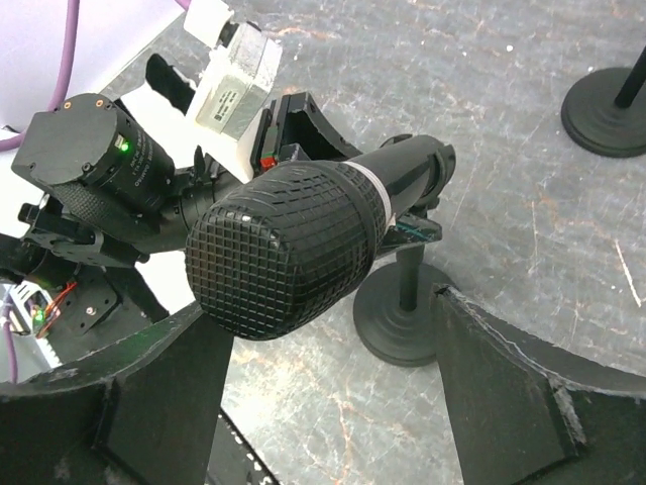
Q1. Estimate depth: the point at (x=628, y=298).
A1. Roughly 41.0 centimetres.

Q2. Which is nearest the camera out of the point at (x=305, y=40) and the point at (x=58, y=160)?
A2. The point at (x=58, y=160).

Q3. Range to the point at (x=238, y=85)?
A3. Roughly 19.8 centimetres.

